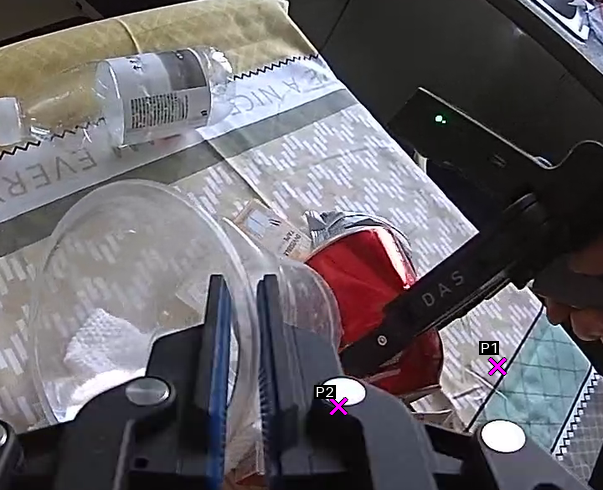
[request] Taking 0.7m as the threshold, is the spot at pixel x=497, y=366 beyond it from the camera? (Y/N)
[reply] N.
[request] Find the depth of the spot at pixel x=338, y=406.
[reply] Roughly 0.082m.
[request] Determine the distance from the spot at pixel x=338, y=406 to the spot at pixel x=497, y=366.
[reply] Roughly 0.356m.
